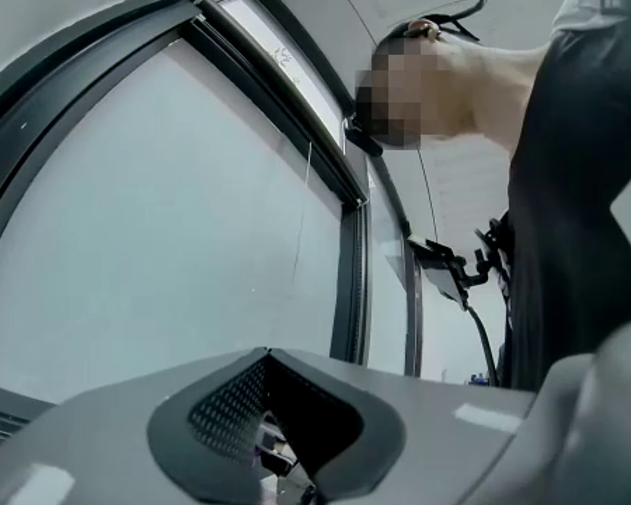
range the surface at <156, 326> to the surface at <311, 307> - 377 mm
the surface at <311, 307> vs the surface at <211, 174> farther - the surface at <311, 307>
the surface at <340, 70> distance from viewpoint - 784 mm
